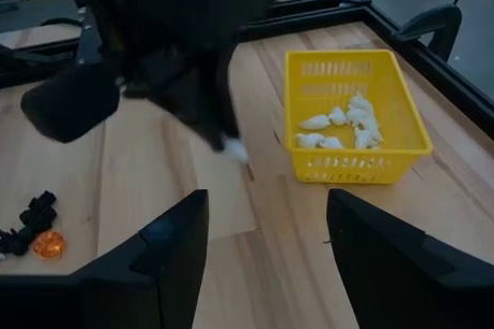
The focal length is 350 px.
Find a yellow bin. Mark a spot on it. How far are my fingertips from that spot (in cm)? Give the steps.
Where the fingertips would meet: pixel (267, 202), depth ≈ 10.9 cm
Yellow bin: pixel (327, 73), depth ≈ 38.7 cm
Ahead = object depth − fingertip depth = 38.7 − 10.9 = 27.8 cm
Right of the fingertips ≈ 9.4 cm
Down from the fingertips ≈ -9.6 cm
Total distance = √(ahead² + right² + down²) = √(27.8² + 9.4² + (-9.6)²) = 30.9 cm
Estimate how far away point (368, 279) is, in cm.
7.9
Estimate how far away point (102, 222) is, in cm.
31.2
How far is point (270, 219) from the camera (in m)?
0.300
